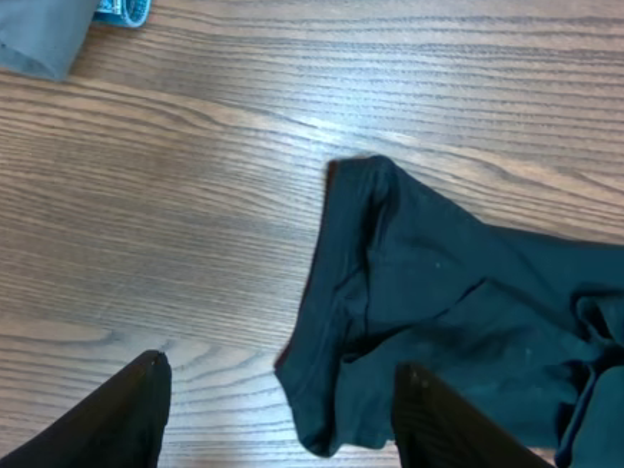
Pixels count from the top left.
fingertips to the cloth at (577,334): 32.0 centimeters
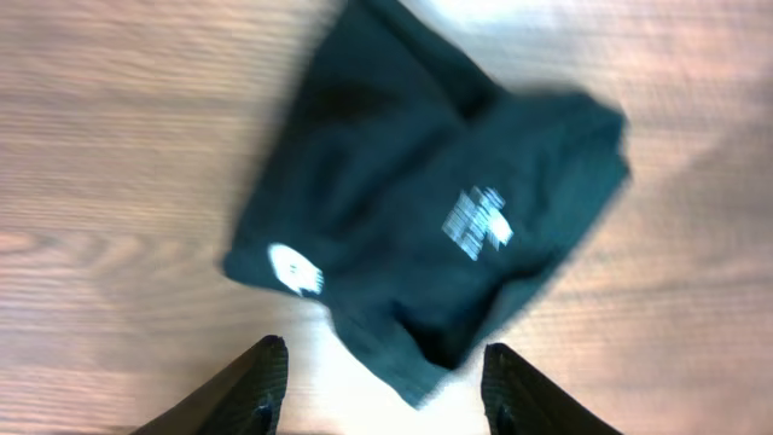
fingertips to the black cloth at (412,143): 9.8 centimeters
